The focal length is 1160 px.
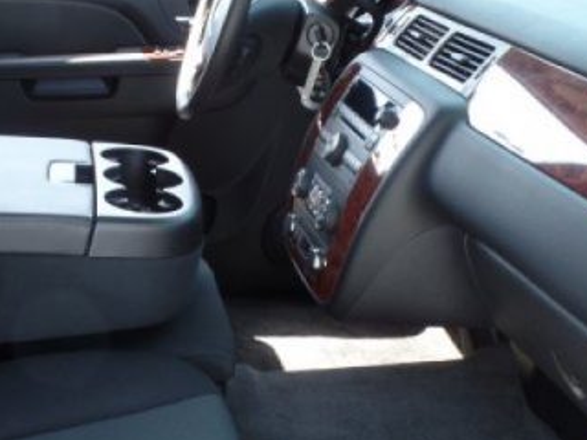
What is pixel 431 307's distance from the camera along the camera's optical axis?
5.96 ft

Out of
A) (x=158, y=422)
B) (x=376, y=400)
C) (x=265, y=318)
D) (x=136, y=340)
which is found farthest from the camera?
(x=265, y=318)

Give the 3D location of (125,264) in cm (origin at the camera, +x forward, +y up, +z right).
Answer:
(154, -6, -22)

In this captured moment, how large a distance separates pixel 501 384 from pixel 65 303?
83 cm

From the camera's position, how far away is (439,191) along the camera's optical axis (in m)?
1.61

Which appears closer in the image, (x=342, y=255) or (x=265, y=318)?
(x=342, y=255)

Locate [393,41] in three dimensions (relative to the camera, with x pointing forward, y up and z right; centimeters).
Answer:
(187, 28, 15)

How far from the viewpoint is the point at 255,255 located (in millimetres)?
2541

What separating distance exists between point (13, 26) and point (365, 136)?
1.23 meters

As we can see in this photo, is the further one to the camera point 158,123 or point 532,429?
point 158,123

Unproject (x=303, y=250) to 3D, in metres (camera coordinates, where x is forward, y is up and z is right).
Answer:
(1.93, -0.05, 0.02)

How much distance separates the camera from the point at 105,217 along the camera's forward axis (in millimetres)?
1527

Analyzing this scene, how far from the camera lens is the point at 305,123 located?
254cm

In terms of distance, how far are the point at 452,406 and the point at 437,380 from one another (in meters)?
0.09

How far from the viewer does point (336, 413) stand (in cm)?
193

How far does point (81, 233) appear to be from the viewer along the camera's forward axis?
1510 millimetres

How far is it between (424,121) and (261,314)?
35.1 inches

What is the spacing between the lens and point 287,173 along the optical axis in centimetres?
256

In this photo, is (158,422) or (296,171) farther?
(296,171)

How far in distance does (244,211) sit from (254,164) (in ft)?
0.35

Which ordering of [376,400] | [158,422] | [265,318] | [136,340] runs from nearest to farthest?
[158,422] < [136,340] < [376,400] < [265,318]

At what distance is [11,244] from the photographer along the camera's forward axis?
58.9 inches

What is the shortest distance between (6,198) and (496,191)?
64 centimetres
